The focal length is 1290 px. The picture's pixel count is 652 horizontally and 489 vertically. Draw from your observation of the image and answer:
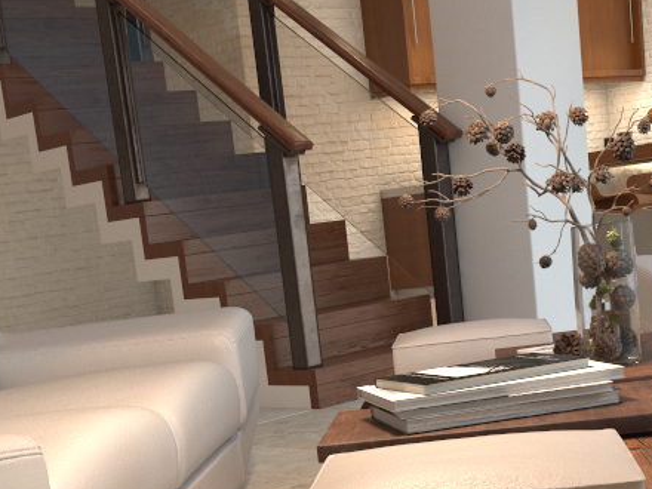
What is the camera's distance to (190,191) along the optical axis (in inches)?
226

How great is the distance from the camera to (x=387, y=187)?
20.1 ft

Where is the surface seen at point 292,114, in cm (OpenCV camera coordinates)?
(-17, -61, 653)

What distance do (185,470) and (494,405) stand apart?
37.1 inches

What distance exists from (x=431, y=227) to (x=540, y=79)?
2.49 feet

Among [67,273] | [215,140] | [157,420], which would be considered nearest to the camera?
[157,420]

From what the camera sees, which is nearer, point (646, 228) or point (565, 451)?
point (565, 451)

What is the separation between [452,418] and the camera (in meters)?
2.07

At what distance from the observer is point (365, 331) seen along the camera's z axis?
227 inches

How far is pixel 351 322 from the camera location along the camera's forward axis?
18.7 feet

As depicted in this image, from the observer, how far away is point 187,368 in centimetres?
312

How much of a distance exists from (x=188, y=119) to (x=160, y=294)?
5831mm

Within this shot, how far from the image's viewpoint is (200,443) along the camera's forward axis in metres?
2.96

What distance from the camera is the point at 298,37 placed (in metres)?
6.45

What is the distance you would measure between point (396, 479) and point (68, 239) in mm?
9581

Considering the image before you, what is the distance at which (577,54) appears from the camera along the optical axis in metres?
5.90

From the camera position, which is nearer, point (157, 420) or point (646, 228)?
point (157, 420)

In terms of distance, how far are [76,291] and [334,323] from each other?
5.65 m

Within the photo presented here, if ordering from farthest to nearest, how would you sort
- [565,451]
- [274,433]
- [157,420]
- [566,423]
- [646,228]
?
[646,228] > [274,433] > [157,420] > [566,423] > [565,451]

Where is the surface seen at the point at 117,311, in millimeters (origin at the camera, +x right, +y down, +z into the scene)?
(-1785, 572, 11132)

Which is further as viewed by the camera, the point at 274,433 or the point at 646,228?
the point at 646,228

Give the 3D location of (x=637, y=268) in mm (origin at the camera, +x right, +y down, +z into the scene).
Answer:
(884, 76, 3768)

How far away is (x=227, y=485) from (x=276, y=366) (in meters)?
2.09
